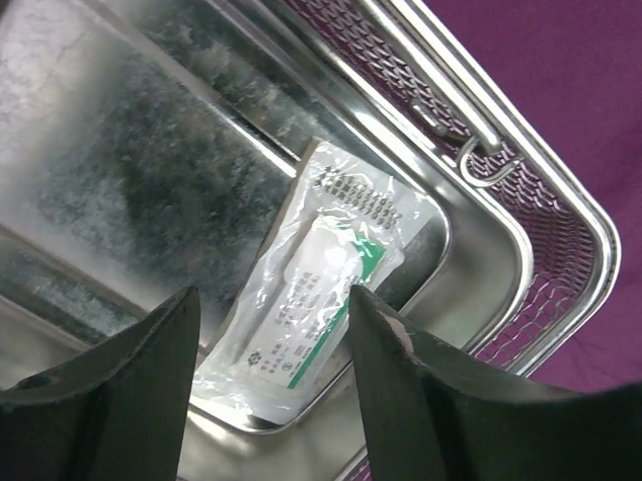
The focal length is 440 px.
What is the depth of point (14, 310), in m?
0.181
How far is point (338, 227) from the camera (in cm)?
18.8
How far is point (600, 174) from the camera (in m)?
0.199
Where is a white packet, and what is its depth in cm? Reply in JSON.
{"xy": [352, 220], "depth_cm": 18.8}
